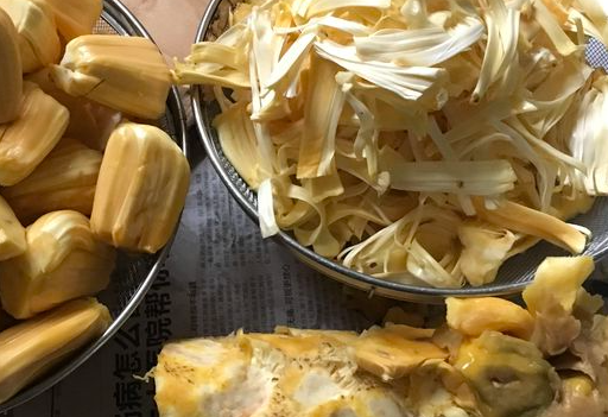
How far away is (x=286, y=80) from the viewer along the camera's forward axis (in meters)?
0.60

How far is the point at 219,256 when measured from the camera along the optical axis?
0.73 metres

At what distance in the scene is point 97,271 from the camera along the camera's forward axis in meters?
0.56

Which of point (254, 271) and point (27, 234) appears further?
point (254, 271)

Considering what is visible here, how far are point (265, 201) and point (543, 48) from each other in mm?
229

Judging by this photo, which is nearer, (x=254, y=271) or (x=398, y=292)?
(x=398, y=292)

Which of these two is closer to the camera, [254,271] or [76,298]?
[76,298]

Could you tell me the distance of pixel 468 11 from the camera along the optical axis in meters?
0.59

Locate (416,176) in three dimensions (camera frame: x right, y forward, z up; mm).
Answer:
(79, 615, 23)

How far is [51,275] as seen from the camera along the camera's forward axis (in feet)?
1.72

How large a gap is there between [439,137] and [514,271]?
120 mm

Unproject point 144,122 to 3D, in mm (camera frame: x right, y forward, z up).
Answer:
(-117, 606, 63)

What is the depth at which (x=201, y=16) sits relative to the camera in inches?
28.3

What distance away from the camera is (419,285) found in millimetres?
622

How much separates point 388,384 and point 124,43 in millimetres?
293

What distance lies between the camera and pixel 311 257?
616 millimetres

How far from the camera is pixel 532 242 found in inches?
25.4

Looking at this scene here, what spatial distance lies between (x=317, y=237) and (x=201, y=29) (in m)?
0.19

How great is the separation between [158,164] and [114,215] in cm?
4

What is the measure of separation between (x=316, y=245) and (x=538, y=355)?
0.17 metres

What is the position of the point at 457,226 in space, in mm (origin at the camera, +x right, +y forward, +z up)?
(112, 641, -13)
